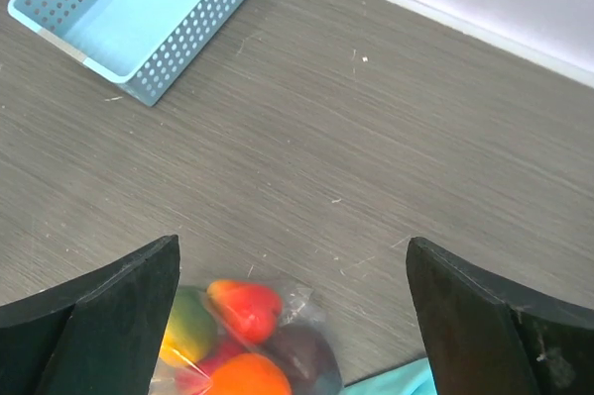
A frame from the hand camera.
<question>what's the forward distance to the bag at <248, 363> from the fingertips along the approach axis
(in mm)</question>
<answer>Looks like 22 mm.</answer>
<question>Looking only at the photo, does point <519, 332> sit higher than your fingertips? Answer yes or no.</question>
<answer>No.</answer>
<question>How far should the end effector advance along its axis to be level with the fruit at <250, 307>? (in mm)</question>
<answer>The fruit at <250, 307> is 82 mm ahead.</answer>
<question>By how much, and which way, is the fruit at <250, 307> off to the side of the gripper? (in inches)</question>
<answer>Should be 1.7 in left.</answer>
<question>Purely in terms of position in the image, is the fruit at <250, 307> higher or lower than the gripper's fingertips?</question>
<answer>In the image, the fruit at <250, 307> appears lower than the gripper's fingertips.</answer>
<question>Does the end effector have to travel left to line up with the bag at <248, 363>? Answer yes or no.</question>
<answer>yes</answer>
